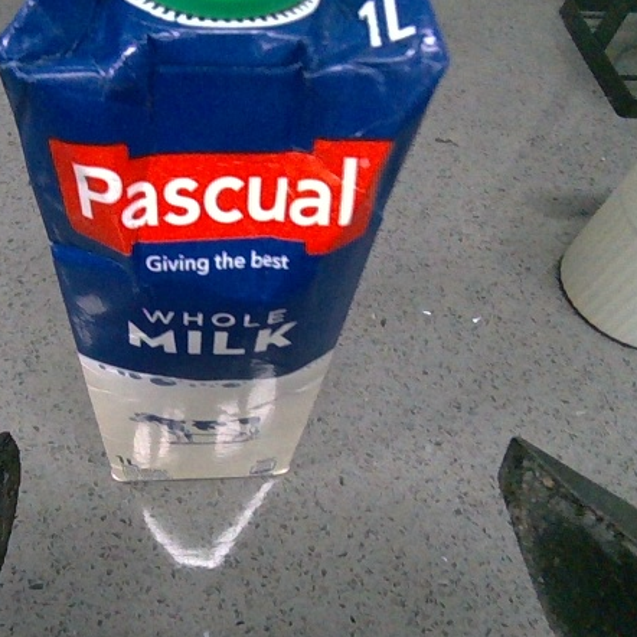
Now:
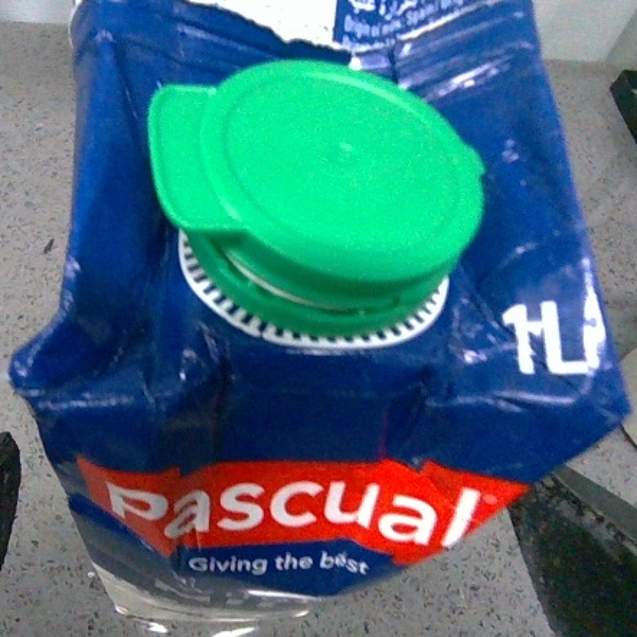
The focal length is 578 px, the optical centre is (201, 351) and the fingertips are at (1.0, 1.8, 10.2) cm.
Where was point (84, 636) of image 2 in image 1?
[85, 501]
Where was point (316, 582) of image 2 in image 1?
[251, 287]
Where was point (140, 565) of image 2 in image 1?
[112, 298]
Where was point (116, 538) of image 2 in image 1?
[89, 266]
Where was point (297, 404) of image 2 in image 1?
[209, 87]
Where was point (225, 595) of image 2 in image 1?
[184, 323]
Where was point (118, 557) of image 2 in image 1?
[96, 301]
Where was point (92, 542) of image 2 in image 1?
[76, 296]
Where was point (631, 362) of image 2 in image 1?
[578, 244]
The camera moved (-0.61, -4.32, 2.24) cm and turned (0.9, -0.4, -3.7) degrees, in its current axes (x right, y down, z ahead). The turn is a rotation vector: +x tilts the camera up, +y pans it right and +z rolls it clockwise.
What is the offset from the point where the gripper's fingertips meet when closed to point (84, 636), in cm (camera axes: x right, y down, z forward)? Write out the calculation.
Match in image 1: (85, 501)
Lens distortion: small
Without the rotation = (85, 501) rotated by (-0.9, 0.4, 3.7) degrees = (79, 503)
Parallax in y = 503 - 636 = -133 px
Pixels from centre = 503 - 351 = 152 px
Depth = (focal length * move down - pixels from centre * move ahead) / parallax = (578 * (-4.32) - 152 * 2.24) / (-133) = (-2496.96 - 340.48) / (-133) = -2837.44 / (-133) = 21.3 cm
Right of the camera = (x - centre x) * depth / focal length = (84 - 201) * 21.3 / 578 = -4.3 cm
Down from the camera = (y - centre y) * depth / focal length = (636 - 351) * 21.3 / 578 = 10.5 cm
From the fingertips = (right, down, depth) - fingertips = (-4.3, 10.5, 21.3) - (1.0, 1.8, 10.2) = (-5.3, 8.7, 11.1) cm
Between the fingers? no
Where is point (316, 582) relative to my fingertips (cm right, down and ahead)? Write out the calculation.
Match in image 1: (251, 287)
Lens distortion: small
Without the rotation = (251, 287) rotated by (-0.9, 0.4, 3.7) degrees = (259, 300)
Parallax in y = 300 - 582 = -282 px
Pixels from centre = 300 - 351 = -51 px
Depth = (focal length * move down - pixels from centre * move ahead) / parallax = (578 * (-4.32) - (-51) * 2.24) / (-282) = (-2496.96 - (-114.24)) / (-282) = -2382.72 / (-282) = 8.4 cm
Right of the camera = (x - centre x) * depth / focal length = (316 - 201) * 8.4 / 578 = 1.7 cm
Down from the camera = (y - centre y) * depth / focal length = (582 - 351) * 8.4 / 578 = 3.4 cm
From the fingertips = (right, down, depth) - fingertips = (1.7, 3.4, 8.4) - (1.0, 1.8, 10.2) = (0.7, 1.6, -1.8) cm
Between the fingers? yes
